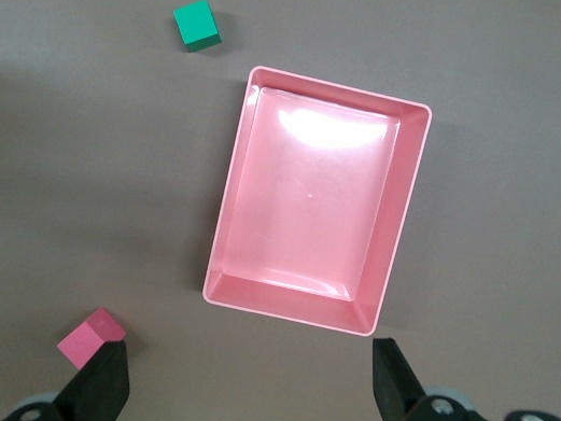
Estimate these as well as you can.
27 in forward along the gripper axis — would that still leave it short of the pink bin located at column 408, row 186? no
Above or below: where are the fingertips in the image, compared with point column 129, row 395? above
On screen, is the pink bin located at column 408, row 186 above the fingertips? yes
